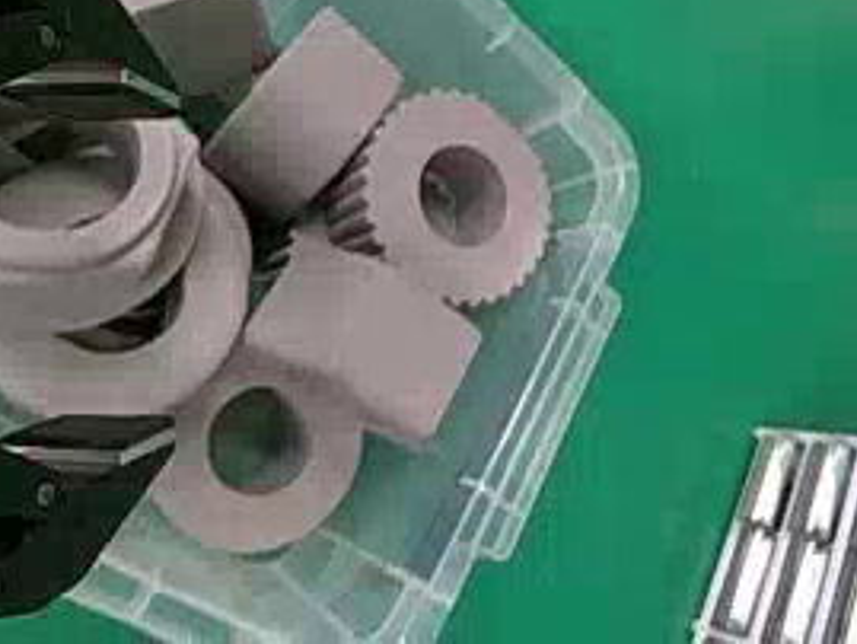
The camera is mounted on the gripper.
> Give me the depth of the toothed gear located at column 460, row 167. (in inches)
14.2 in
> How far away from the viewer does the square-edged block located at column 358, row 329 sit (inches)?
10.1 in
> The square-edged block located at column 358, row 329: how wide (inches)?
1.9 in
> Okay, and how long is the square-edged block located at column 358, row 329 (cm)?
8.4 cm
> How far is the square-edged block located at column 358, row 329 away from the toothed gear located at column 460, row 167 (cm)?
13.5 cm
